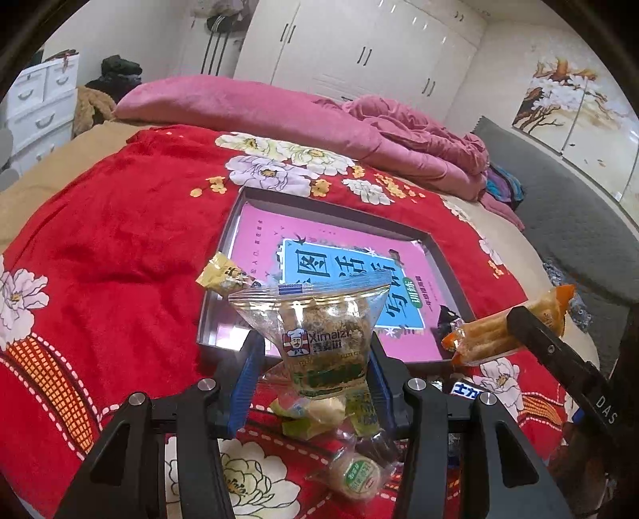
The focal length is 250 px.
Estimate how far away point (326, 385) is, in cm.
9.3
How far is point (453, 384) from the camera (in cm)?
20.7
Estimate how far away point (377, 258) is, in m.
0.329
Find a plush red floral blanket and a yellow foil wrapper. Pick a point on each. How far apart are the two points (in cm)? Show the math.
Plush red floral blanket: pixel (112, 240), depth ≈ 20.0 cm
Yellow foil wrapper: pixel (224, 276), depth ≈ 18.3 cm
Offset across the image ≈ 15.5 cm
Depth offset = 20.0 - 18.3 = 1.7 cm
Straight-line distance = √(offset across the image² + depth offset²) = √(15.5² + 1.7²) = 15.6 cm
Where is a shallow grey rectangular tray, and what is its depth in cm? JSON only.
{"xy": [423, 236], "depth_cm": 37.6}
